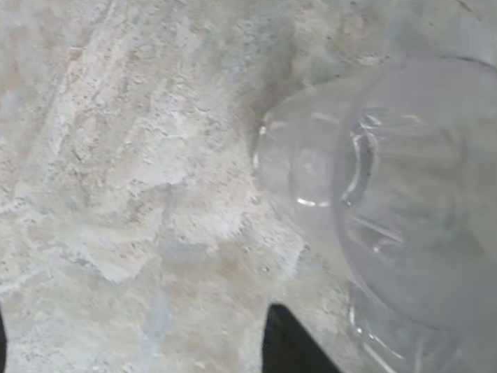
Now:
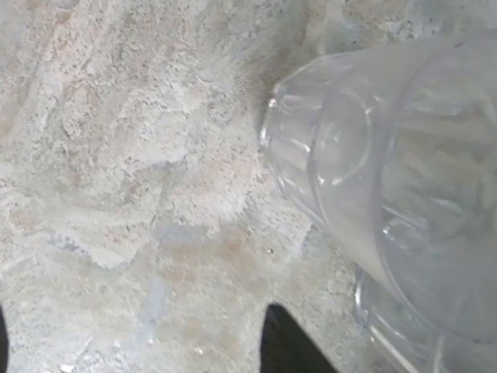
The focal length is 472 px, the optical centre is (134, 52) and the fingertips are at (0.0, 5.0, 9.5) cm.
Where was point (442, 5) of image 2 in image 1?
[417, 41]
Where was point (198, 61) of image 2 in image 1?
[195, 92]
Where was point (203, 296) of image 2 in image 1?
[204, 311]
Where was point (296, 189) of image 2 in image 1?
[287, 210]
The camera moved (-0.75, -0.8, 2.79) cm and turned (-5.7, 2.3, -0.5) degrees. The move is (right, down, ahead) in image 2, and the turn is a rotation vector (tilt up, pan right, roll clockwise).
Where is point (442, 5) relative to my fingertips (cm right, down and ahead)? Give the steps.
Match in image 1: (417, 41)
Lens distortion: small
With the camera's turn undone = (417, 41) rotated by (5.7, -2.3, 0.5) degrees = (394, -3)
Shift in x = 394 − 442 = -48 px
Pixels from centre = 394 − 134 = 260 px
Depth = (focal length × move right − pixels from centre × move ahead) ÷ shift = (472 × (-0.75) − 260 × 2.79) ÷ (-48) = (-354 − 725.4) ÷ (-48) = -1079.4 ÷ (-48) = 22.5 cm
Right of the camera = (x − centre x) × depth ÷ focal length = (442 − 134) × 22.5 ÷ 472 = 14.7 cm
Down from the camera = (y − centre y) × depth ÷ focal length = (5 − 52) × 22.5 ÷ 472 = -2.2 cm
Offset = (right, down, depth) − fingertips = (14.7, -2.2, 22.5) − (0.0, 5.0, 9.5) = (14.7, -7.2, 13.0) cm
If I closed now, would that point be between the fingertips? no
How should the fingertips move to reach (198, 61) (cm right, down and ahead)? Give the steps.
Match in image 1: (195, 92)
Lens distortion: small
With the camera's turn undone = (195, 92) rotated by (5.7, -2.3, 0.5) degrees = (175, 45)
Shift in x = 175 − 198 = -23 px
Pixels from centre = 175 − 134 = 41 px
Depth = (focal length × move right − pixels from centre × move ahead) ÷ shift = (472 × (-0.75) − 41 × 2.79) ÷ (-23) = (-354 − 114.39) ÷ (-23) = -468.39 ÷ (-23) = 20.4 cm
Right of the camera = (x − centre x) × depth ÷ focal length = (198 − 134) × 20.4 ÷ 472 = 2.8 cm
Down from the camera = (y − centre y) × depth ÷ focal length = (61 − 52) × 20.4 ÷ 472 = 0.4 cm
Offset = (right, down, depth) − fingertips = (2.8, 0.4, 20.4) − (0.0, 5.0, 9.5) = (2.8, -4.6, 10.9) cm
If I closed now, would that point be between the fingertips? no
